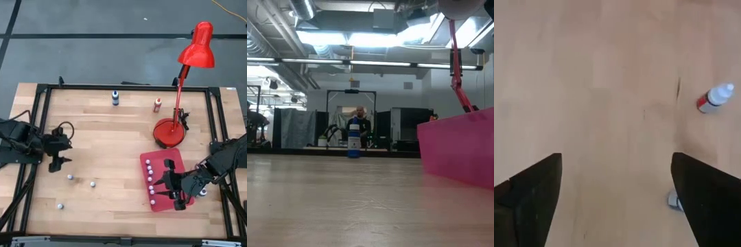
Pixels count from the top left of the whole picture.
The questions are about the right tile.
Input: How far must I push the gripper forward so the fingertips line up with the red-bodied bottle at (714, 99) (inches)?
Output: Approximately 4.7 in.
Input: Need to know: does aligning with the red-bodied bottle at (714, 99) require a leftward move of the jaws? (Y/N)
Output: N.
